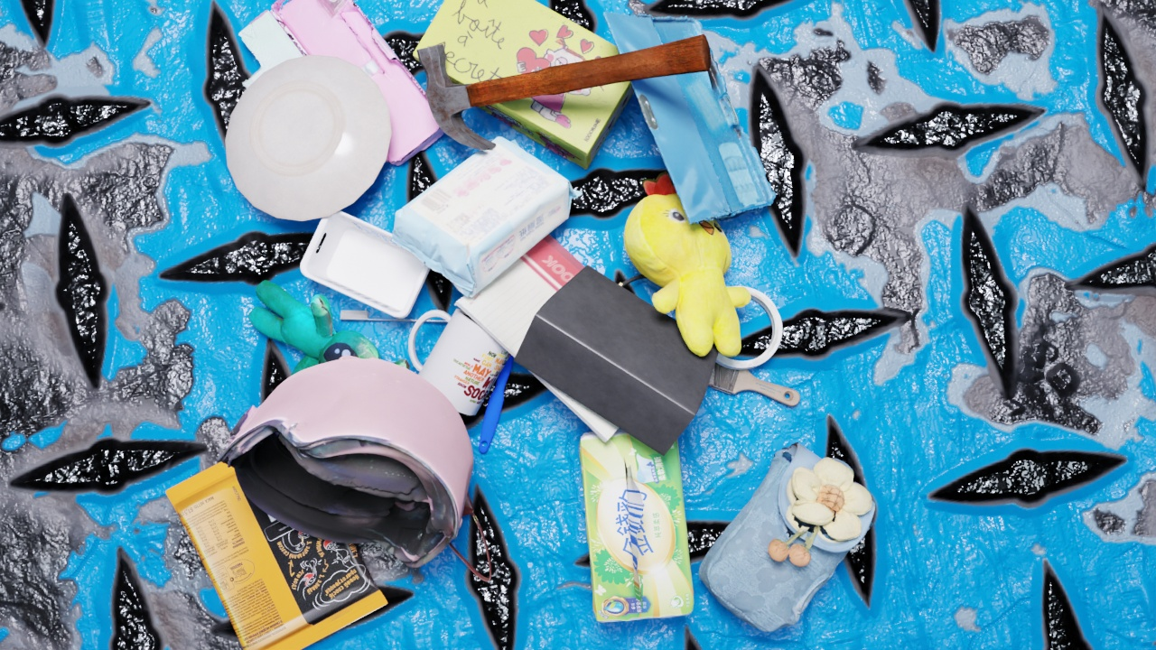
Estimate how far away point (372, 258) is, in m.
0.886
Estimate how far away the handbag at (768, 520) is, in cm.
85.5
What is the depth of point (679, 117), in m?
0.855
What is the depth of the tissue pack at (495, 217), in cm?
87.4
